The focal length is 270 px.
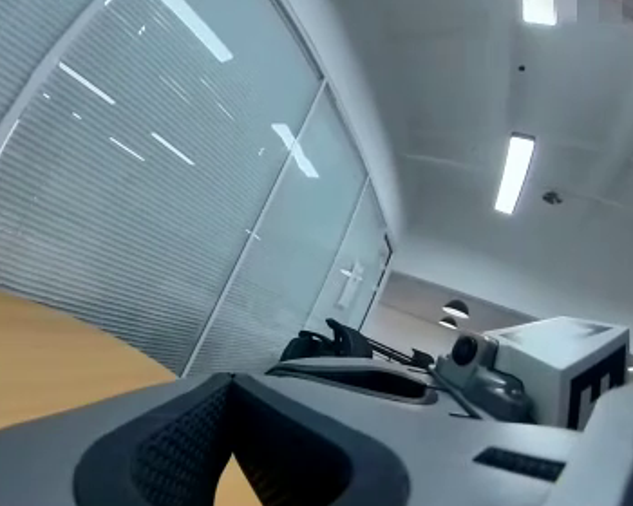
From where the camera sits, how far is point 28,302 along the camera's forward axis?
49.4 centimetres

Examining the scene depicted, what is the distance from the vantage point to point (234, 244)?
1.275 m

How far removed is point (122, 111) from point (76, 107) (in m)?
0.147

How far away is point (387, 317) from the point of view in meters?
5.451

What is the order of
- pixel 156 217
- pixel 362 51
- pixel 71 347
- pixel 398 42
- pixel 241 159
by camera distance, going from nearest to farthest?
pixel 71 347 < pixel 156 217 < pixel 241 159 < pixel 362 51 < pixel 398 42

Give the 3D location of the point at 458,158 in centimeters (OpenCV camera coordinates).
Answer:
(174.1, -109.7, 320.9)

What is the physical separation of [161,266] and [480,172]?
3.622 meters

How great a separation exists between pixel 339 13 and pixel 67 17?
5.534 feet

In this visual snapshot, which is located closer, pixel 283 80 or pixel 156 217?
pixel 156 217

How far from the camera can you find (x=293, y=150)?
4.813 feet

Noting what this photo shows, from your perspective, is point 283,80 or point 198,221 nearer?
point 198,221

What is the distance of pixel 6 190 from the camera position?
1.352 feet

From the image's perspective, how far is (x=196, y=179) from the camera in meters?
0.975

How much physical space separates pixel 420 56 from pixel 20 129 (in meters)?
2.930

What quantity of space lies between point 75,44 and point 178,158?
51.9 cm

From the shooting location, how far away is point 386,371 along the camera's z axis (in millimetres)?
168

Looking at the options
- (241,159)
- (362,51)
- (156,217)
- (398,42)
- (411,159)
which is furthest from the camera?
(411,159)

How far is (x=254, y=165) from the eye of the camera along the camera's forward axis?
4.050 ft

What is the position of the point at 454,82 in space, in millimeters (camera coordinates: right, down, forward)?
(1388, -1554, 2349)

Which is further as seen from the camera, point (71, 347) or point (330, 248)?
point (330, 248)

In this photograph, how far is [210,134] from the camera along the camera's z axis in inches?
38.36

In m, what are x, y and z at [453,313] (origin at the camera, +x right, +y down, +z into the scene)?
(2.478, 1.068, 4.941)

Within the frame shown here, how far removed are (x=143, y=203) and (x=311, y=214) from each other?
1156mm
